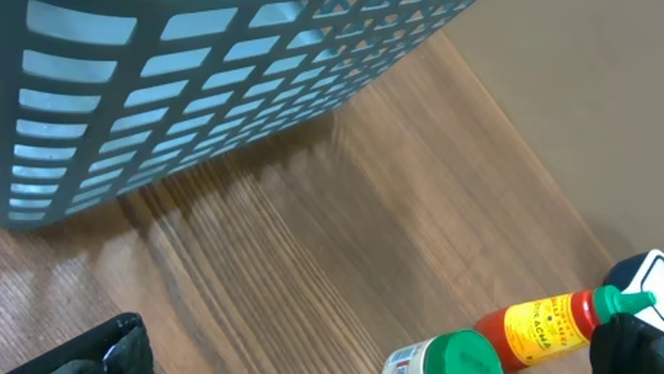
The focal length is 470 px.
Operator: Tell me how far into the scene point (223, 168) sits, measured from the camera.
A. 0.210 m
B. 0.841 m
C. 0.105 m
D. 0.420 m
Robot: D
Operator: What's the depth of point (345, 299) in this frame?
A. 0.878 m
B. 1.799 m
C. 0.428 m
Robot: C
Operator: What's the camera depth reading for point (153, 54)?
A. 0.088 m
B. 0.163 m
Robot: B
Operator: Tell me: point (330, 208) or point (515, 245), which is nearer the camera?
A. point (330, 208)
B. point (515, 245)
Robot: A
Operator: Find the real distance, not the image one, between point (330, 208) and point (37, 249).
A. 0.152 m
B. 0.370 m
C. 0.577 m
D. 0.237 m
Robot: D
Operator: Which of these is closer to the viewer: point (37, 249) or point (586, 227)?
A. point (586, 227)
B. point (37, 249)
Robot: B
